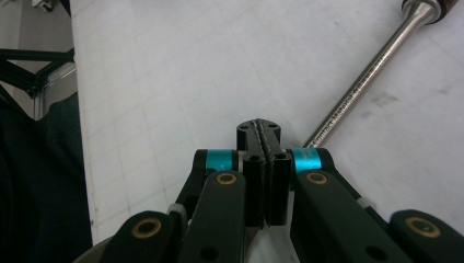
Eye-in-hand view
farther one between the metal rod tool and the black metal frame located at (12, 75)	the black metal frame
